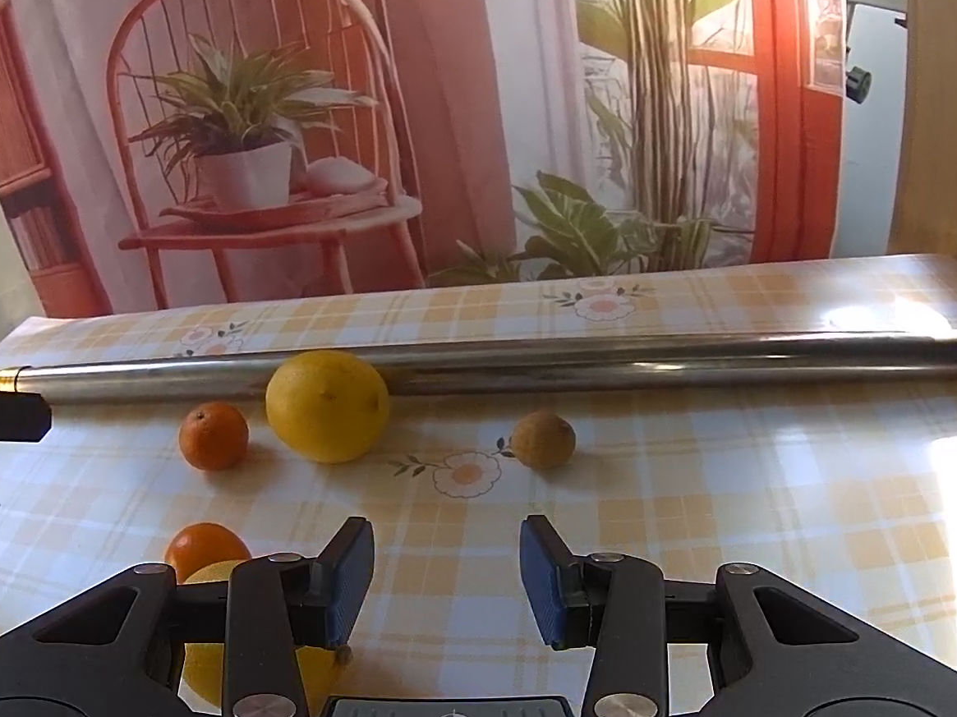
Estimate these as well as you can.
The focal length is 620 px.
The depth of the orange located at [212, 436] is 29.7 cm.
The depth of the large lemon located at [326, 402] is 27.3 cm.
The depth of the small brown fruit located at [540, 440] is 26.4 cm.
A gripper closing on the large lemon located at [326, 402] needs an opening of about 5.9 cm.
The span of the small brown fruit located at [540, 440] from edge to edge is 2.8 cm.
